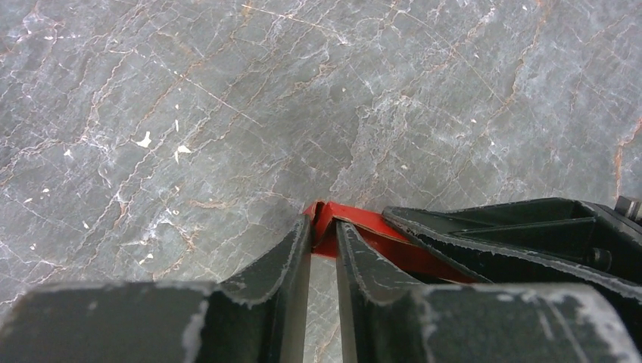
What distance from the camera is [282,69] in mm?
240

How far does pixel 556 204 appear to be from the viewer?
135mm

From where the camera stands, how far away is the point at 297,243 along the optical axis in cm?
11.0

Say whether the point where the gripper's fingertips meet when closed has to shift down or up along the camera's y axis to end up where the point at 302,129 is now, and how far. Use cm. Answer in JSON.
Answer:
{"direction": "up", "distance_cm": 5.7}

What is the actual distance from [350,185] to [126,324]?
0.690ft

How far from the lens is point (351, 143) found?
24.3 centimetres

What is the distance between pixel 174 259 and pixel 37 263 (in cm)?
7.8

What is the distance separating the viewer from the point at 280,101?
0.777ft

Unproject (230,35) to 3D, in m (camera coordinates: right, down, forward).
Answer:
(-0.069, -0.107, 0.236)

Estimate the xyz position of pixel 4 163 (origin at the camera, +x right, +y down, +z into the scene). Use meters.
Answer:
(-0.198, -0.012, 0.200)

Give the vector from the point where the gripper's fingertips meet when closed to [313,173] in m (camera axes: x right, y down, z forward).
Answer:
(-0.007, -0.025, 0.085)

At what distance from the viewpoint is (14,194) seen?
198 millimetres

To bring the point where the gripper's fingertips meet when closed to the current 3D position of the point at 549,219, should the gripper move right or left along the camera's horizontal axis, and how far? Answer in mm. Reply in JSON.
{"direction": "right", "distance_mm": 96}

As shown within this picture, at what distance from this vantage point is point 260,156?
0.751 ft

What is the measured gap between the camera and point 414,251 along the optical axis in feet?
0.469

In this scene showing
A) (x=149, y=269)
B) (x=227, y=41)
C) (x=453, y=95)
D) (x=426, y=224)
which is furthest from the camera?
(x=453, y=95)

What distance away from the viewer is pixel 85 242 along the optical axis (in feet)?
0.663

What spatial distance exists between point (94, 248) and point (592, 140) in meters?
0.395

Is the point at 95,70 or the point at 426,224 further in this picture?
the point at 95,70

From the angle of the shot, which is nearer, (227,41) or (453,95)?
(227,41)

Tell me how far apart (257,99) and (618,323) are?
0.229 m

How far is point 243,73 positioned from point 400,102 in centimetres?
12.0

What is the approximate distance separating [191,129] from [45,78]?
3.77 inches

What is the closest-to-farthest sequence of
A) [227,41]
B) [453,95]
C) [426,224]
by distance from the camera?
[426,224] < [227,41] < [453,95]

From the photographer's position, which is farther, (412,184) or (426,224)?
(412,184)

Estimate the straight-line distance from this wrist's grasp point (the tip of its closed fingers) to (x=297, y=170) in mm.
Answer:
89

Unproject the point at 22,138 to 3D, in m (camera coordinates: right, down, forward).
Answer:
(-0.190, -0.028, 0.203)
